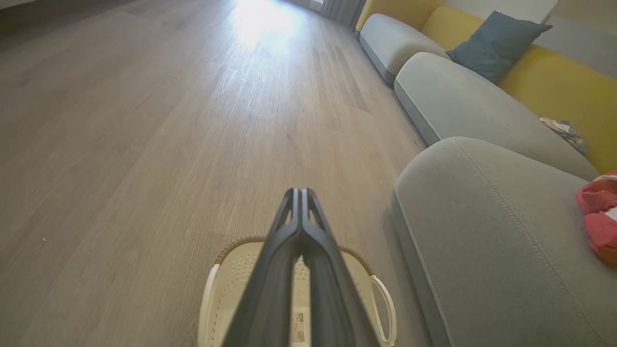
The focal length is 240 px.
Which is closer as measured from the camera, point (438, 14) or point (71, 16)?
point (71, 16)

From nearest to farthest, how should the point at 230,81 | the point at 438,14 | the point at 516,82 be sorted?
the point at 230,81 → the point at 516,82 → the point at 438,14

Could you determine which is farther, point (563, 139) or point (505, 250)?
point (563, 139)

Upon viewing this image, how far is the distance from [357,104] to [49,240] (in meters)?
1.345

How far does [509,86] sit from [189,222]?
1828 mm

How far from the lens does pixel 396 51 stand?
5.567ft

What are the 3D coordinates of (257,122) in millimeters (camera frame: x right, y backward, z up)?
(-192, -938, 179)

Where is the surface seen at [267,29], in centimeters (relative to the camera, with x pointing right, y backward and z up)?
(-30.8, -185.9, 109.6)

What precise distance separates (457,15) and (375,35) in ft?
2.290

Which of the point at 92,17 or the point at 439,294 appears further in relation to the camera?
the point at 92,17

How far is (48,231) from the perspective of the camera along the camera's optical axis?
454mm

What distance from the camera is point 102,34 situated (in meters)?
1.028

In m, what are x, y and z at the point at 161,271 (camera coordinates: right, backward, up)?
(-0.292, -0.472, -0.211)

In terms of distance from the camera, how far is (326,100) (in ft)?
4.222

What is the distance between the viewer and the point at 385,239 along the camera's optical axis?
723 mm

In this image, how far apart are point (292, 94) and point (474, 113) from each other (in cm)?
83.7

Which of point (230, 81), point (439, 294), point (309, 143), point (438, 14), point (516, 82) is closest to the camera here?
point (439, 294)

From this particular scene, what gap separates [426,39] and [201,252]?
2156 millimetres

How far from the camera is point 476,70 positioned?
146.6 centimetres

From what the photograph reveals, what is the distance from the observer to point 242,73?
3.925 ft

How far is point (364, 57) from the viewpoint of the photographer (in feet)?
7.256

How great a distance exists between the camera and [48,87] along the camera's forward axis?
0.713m

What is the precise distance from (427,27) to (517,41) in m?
1.154
